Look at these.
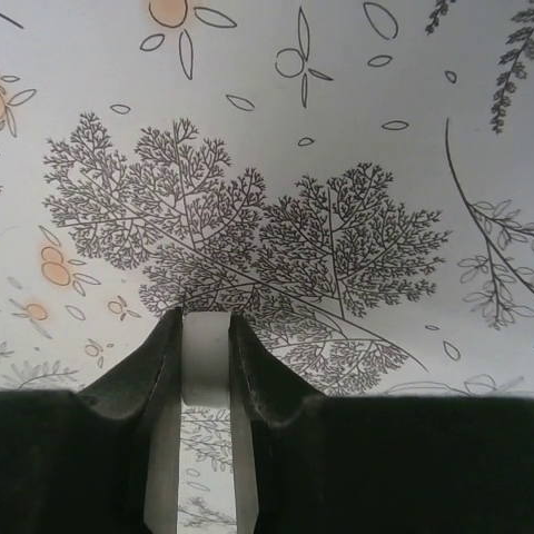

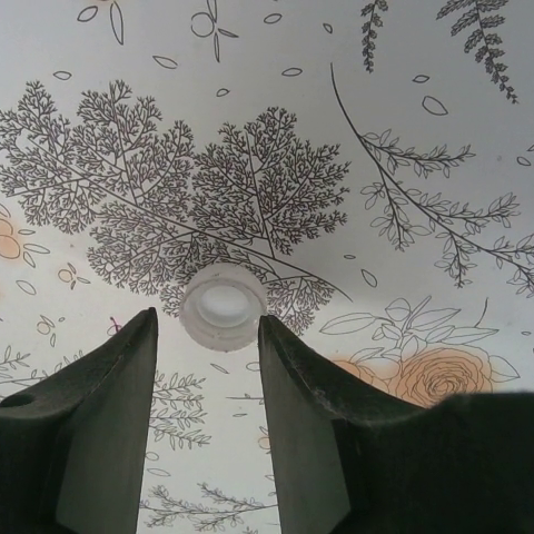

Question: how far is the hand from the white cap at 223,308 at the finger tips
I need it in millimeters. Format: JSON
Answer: {"result_mm": 16}

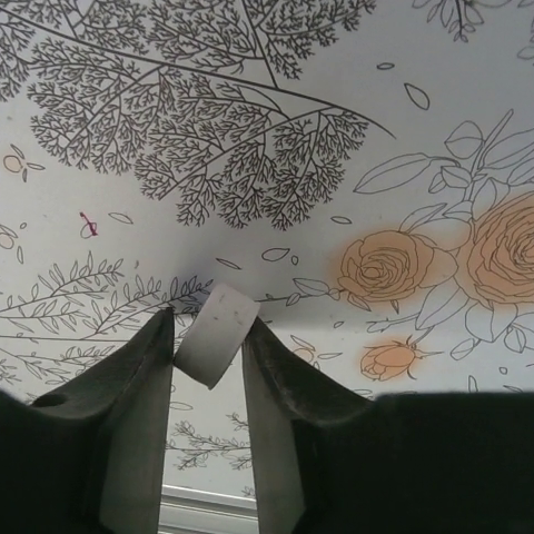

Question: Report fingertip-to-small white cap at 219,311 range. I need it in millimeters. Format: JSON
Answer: {"result_mm": 20}

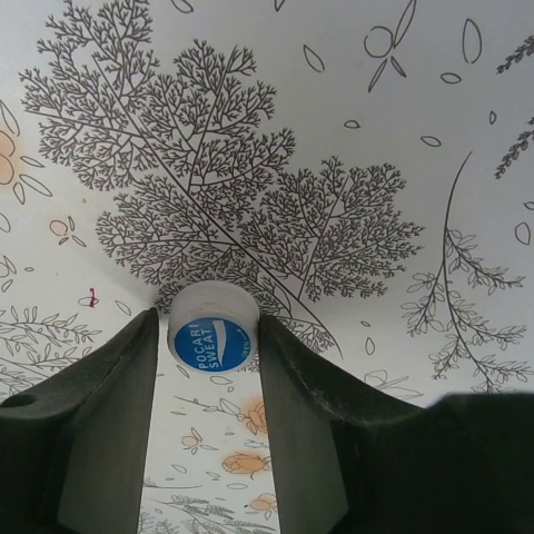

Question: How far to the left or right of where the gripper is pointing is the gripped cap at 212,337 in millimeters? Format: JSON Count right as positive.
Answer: {"right_mm": 2}

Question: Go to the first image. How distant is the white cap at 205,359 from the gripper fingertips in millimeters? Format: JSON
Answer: {"result_mm": 19}

